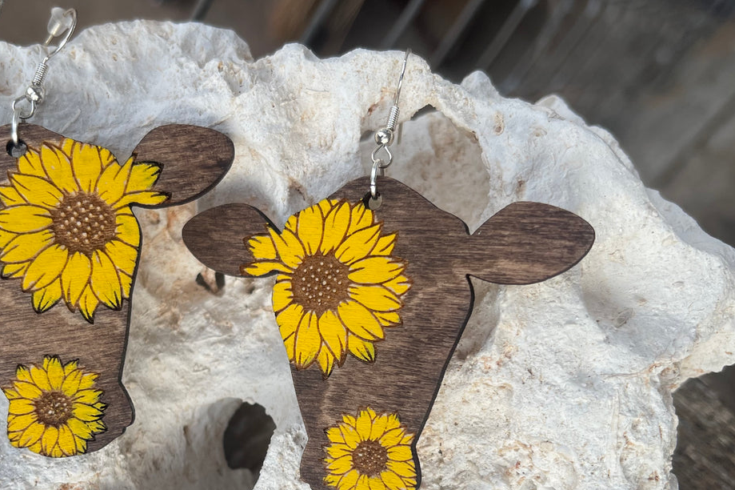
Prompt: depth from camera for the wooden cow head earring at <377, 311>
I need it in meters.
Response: The depth of the wooden cow head earring at <377, 311> is 0.162m.

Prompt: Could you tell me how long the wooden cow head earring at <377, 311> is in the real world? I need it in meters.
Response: Based on the photo, the length of the wooden cow head earring at <377, 311> is estimated at 0.067m.

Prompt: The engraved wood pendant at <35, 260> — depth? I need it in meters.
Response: Looking through the camera, the engraved wood pendant at <35, 260> is about 0.161m away.

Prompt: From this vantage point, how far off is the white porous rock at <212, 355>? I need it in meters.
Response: Measured from the camera, the white porous rock at <212, 355> is 0.181m away.

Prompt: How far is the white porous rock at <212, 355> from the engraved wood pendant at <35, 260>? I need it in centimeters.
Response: The vector from the white porous rock at <212, 355> to the engraved wood pendant at <35, 260> has a length of 3.6cm.

